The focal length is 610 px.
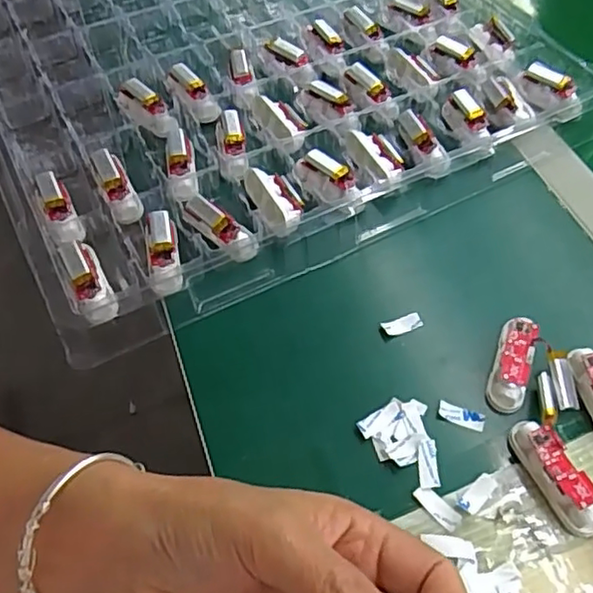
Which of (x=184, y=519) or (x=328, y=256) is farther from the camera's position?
(x=328, y=256)

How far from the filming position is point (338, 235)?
432 millimetres

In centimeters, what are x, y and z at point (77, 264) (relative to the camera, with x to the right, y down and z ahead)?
(-13.7, -2.1, 38.6)

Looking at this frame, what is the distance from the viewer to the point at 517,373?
1.170 ft

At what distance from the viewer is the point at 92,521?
0.793ft

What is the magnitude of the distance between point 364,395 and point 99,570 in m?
0.182

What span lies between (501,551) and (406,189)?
253mm

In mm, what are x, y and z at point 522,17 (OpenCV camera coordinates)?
(207, -255, 540)

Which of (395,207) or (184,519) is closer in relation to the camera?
(184,519)

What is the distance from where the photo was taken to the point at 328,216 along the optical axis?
401 mm

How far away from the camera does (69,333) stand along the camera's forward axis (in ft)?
1.224

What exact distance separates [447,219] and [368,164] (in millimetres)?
71

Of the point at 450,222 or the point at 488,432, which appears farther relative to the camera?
the point at 450,222

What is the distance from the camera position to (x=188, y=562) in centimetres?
21.7

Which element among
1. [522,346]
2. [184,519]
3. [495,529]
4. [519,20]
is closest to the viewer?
[184,519]

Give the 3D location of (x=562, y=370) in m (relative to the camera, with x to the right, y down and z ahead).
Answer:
(0.158, 0.043, 0.363)

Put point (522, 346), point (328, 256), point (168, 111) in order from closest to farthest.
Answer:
point (522, 346), point (328, 256), point (168, 111)

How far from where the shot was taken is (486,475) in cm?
34.0

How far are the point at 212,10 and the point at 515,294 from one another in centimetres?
40.3

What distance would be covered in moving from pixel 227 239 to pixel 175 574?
23.2 cm

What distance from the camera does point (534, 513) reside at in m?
0.331

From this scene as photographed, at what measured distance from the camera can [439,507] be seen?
33.2 centimetres
